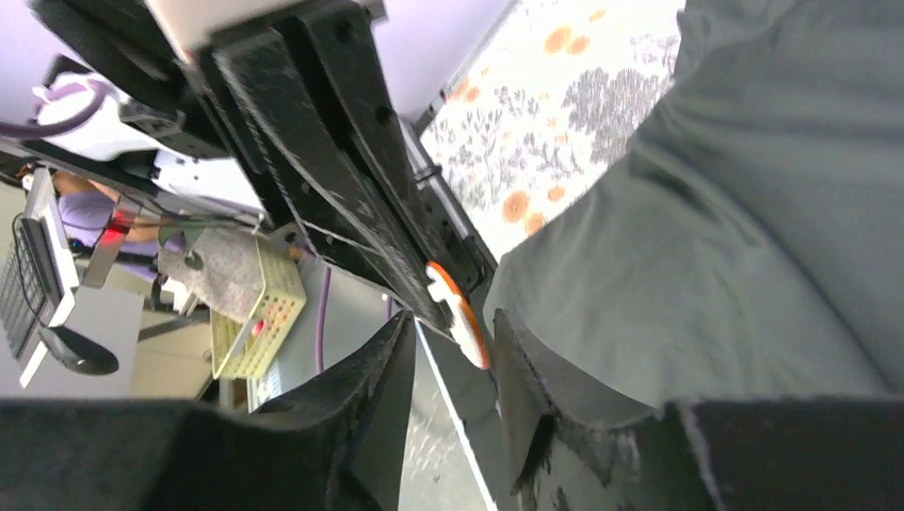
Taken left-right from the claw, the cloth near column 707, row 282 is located 7.6 inches to the right.
